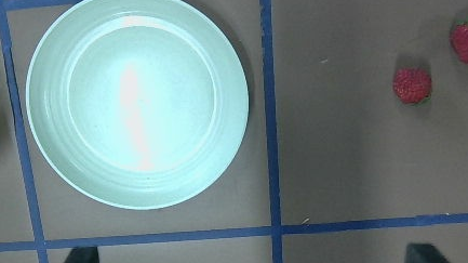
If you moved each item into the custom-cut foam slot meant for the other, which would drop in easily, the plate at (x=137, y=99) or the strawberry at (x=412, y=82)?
the strawberry
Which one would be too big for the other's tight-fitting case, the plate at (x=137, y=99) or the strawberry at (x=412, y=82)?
the plate
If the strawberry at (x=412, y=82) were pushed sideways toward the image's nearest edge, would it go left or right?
right
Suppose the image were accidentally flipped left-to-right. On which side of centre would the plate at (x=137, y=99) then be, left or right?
right
